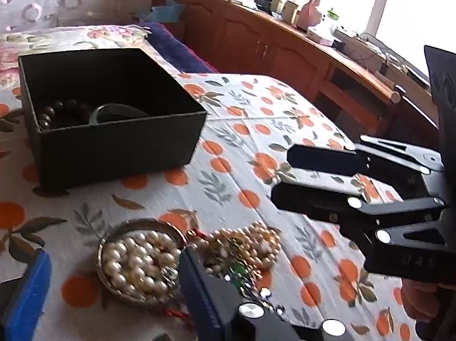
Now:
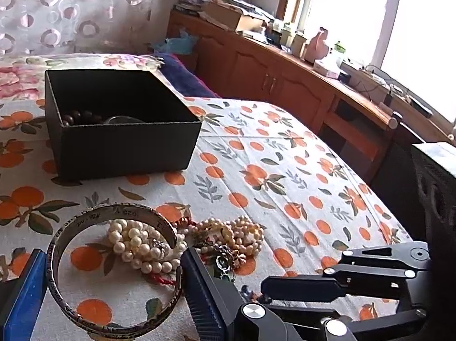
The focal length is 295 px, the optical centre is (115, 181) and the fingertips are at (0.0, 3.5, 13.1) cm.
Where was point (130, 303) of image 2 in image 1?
out of view
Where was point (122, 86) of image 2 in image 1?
[109, 69]
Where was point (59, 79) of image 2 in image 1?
[35, 66]
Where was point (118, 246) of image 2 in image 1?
[117, 279]
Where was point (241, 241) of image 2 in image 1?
[256, 253]
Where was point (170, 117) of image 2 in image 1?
[166, 102]
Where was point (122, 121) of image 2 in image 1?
[113, 115]
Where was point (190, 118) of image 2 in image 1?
[191, 106]
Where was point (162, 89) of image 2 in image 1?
[155, 68]
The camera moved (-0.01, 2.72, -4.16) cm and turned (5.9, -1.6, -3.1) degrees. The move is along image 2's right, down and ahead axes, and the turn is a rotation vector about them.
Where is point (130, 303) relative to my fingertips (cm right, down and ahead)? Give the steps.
Same point in image 1: out of view, so can't triangulate
Estimated depth ≈ 17.6 cm
Right of the camera ≈ 1.0 cm
Down from the camera ≈ 7.8 cm
Offset = (right, down, depth) - fingertips = (1.0, 7.8, 17.6) - (0.0, 3.5, 13.1) = (1.0, 4.3, 4.5) cm
Between the fingers? no
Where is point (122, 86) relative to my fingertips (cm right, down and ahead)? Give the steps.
Same point in image 1: (109, 69)
Lens distortion: too large to triangulate
Estimated depth ≈ 33.8 cm
Right of the camera ≈ 0.9 cm
Down from the camera ≈ -11.2 cm
Offset = (right, down, depth) - fingertips = (0.9, -11.2, 33.8) - (0.0, 3.5, 13.1) = (0.9, -14.7, 20.7) cm
Between the fingers? no
